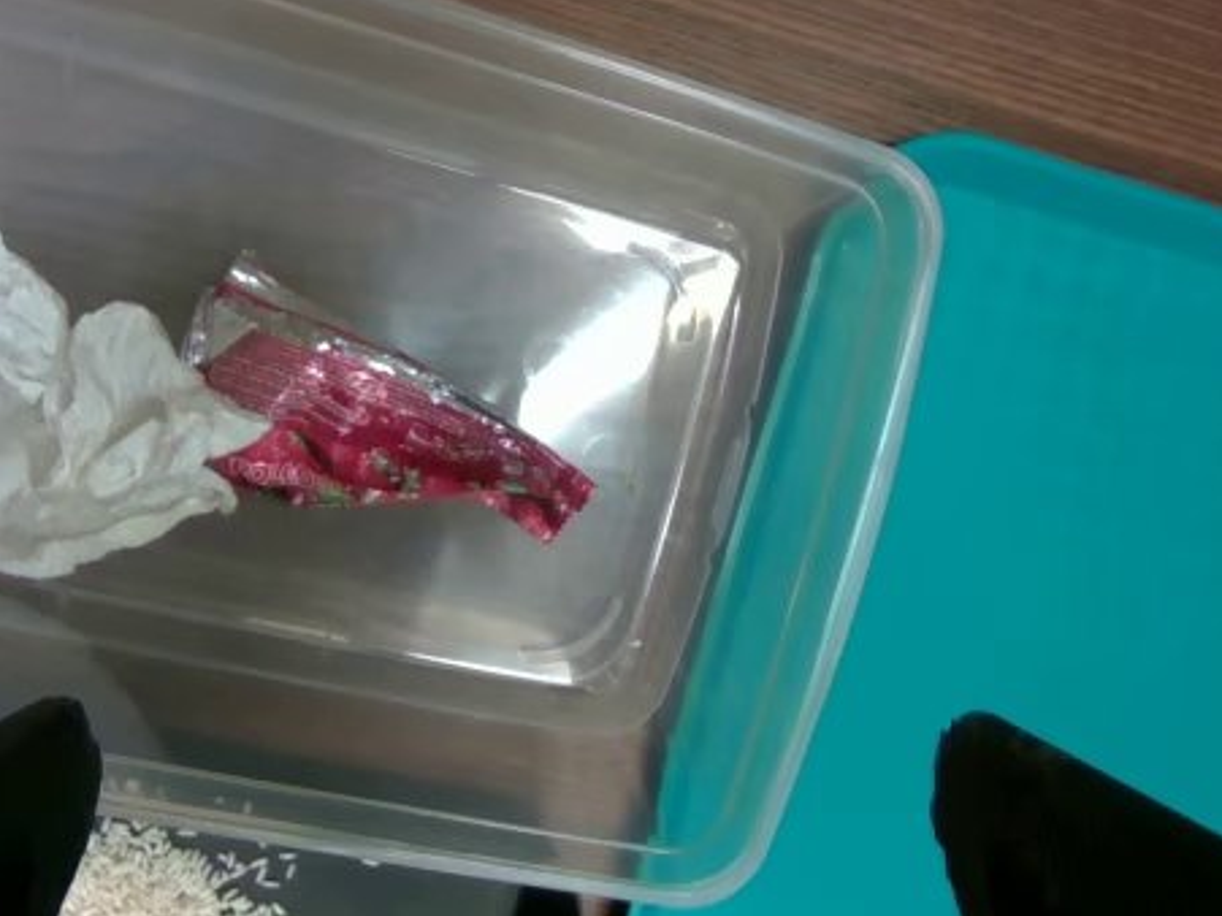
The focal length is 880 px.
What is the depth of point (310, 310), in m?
0.28
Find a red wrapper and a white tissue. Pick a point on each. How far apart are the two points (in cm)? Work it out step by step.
Red wrapper: at (383, 437), depth ≈ 25.9 cm
White tissue: at (93, 424), depth ≈ 23.8 cm
Offset across the image ≈ 7.6 cm
Depth offset = 25.9 - 23.8 = 2.1 cm
Straight-line distance = √(offset across the image² + depth offset²) = √(7.6² + 2.1²) = 7.9 cm
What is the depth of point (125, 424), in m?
0.24
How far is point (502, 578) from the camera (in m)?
0.30
